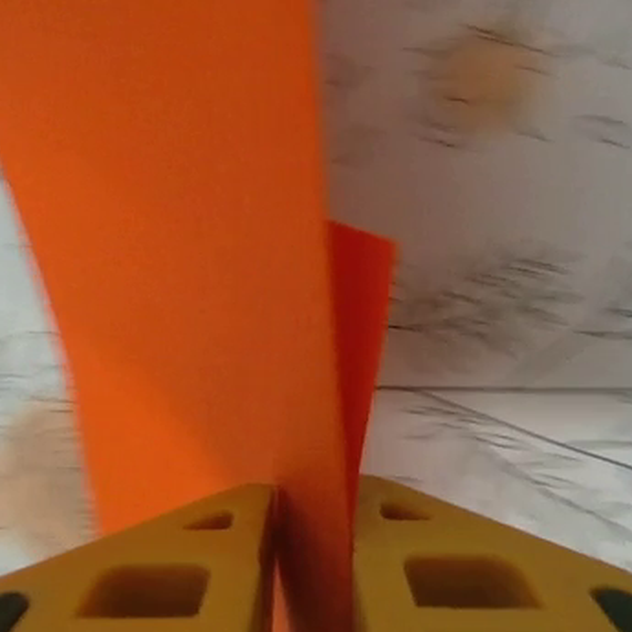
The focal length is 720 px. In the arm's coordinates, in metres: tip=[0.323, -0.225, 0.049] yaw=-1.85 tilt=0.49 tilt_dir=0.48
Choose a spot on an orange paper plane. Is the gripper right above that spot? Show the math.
Orange paper plane: pixel (171, 173)
Spot straight below the gripper: (307, 514)
Offset right in the picture ≈ -0.035 m
Offset up in the picture ≈ 0.044 m
Picture right, in the arm's axes = (cos(yaw), sin(yaw)) = (cos(-1.85), sin(-1.85)) = (-0.276, -0.961)
Picture up, in the arm's axes = (-sin(yaw), cos(yaw)) = (0.961, -0.276)
Move = offset right · picture right + offset up · picture up = -0.035 · (-0.276, -0.961) + 0.044 · (0.961, -0.276) = (0.052, 0.021) m
Goal = tip + move = (0.323, -0.225) + (0.052, 0.021) = (0.375, -0.204) m
Length of the move = √(0.052² + 0.021²) = 0.056 m
Lined up (within 0.02 m)? 0.056 ≥ 0.02, so no
